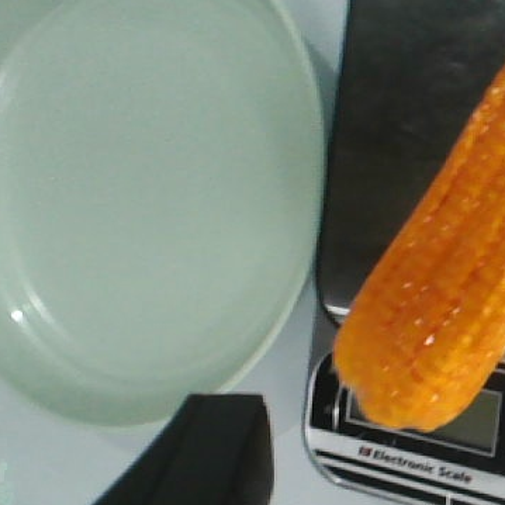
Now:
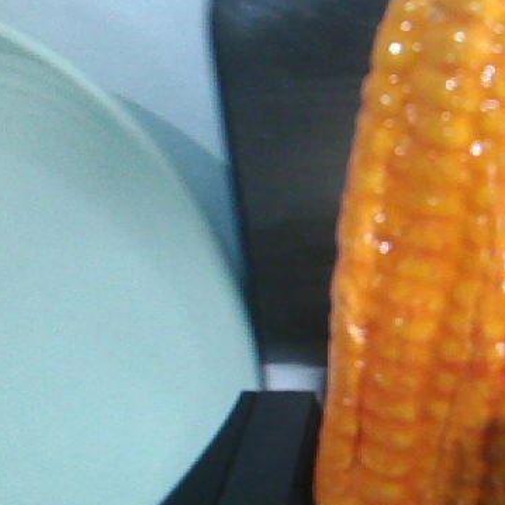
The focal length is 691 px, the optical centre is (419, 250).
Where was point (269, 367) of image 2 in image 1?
hidden
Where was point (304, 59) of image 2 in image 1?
out of view
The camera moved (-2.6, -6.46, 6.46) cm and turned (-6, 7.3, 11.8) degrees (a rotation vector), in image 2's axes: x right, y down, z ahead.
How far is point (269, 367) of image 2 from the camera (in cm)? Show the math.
Same point in image 1: hidden, so can't triangulate
Depth by eye ≈ 16.4 cm
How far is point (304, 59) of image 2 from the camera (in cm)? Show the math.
Same point in image 1: out of view, so can't triangulate
Depth by eye ≈ 14.7 cm
